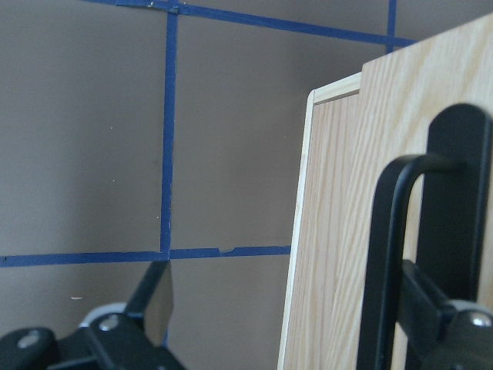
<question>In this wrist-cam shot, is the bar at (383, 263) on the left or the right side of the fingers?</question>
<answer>Right, judging by the image.</answer>
